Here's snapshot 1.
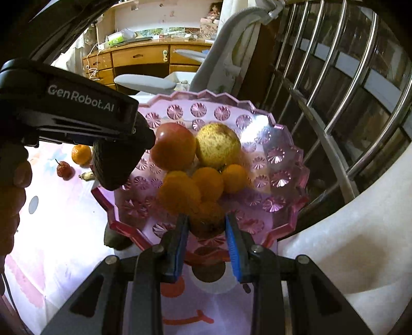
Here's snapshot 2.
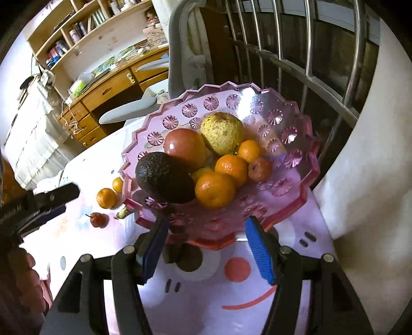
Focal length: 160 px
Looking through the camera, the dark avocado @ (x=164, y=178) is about 168 mm away.
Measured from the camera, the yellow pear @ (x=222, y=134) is 208 mm away.
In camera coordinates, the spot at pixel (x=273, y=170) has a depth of 197 mm.
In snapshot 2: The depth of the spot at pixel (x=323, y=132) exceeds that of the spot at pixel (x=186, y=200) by 93 mm.
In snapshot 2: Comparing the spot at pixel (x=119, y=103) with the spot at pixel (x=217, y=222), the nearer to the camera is the spot at pixel (x=217, y=222).
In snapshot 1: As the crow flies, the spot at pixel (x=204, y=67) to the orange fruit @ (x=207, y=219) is 472 mm.
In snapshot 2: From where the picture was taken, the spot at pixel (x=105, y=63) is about 1012 mm away.
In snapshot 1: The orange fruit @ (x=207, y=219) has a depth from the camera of 119 mm.
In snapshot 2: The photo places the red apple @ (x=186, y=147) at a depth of 202 mm.
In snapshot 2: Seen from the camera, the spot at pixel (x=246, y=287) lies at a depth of 155 mm.
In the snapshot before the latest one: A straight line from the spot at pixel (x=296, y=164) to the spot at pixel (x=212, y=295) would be 198 mm long.
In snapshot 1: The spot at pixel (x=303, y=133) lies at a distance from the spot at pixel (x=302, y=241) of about 330 mm.
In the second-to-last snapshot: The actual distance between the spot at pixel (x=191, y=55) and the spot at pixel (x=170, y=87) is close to 554 mm.
